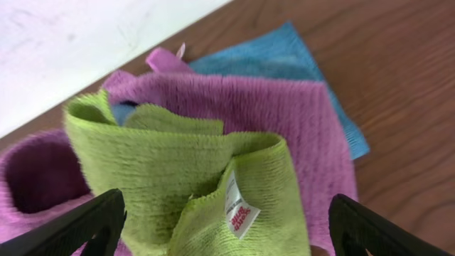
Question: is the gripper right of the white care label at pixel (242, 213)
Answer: No.

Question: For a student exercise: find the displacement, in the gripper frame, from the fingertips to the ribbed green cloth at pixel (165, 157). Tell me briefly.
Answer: About 3.1 cm left, 0.7 cm up and 3.0 cm forward.

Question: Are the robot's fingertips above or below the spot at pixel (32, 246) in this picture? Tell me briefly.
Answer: The robot's fingertips appear above the spot at pixel (32, 246) in the picture.

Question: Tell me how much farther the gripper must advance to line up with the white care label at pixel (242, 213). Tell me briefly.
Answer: I'd say 3.5 cm.

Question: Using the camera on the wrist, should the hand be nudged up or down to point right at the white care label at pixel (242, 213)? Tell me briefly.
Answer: The answer is down.

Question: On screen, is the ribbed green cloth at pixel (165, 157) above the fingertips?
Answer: Yes.

